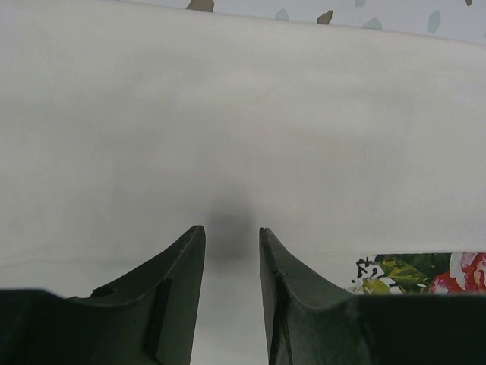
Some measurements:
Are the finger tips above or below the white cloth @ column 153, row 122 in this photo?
below

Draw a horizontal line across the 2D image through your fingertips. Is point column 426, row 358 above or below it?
below

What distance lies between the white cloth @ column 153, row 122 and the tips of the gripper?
7.3 cm

